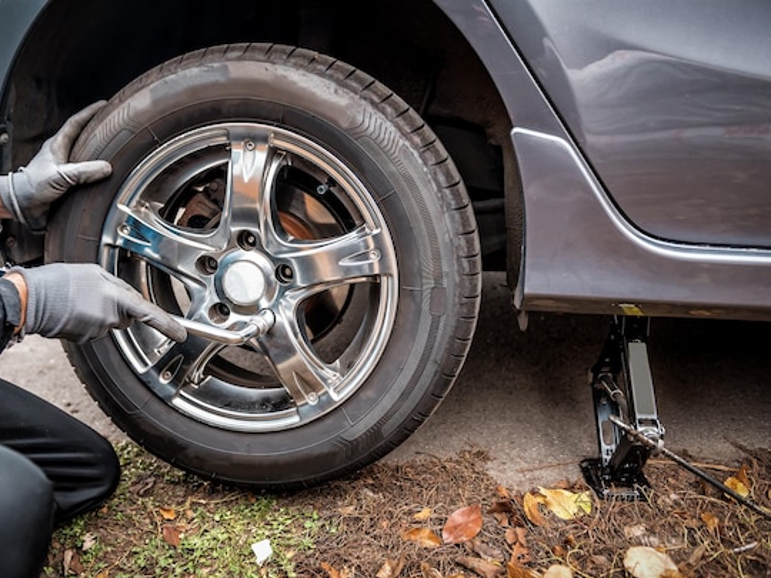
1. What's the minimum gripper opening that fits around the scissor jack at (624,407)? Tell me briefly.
The scissor jack at (624,407) measures 0.09 m across.
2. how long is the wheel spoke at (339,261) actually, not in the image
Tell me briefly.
A ruler laid along the wheel spoke at (339,261) would read about 0.13 m.
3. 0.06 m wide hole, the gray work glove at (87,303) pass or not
no
